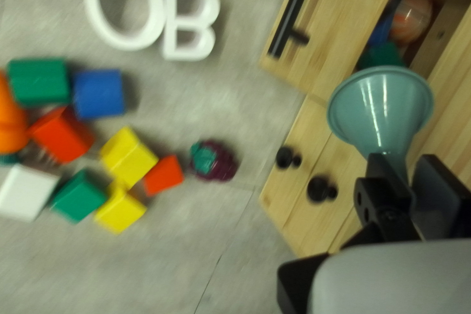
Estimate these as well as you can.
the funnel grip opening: 1.8 inches
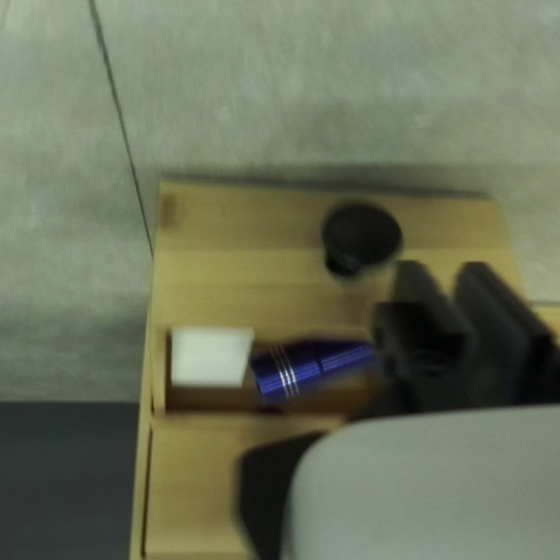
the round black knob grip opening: 1.3 inches
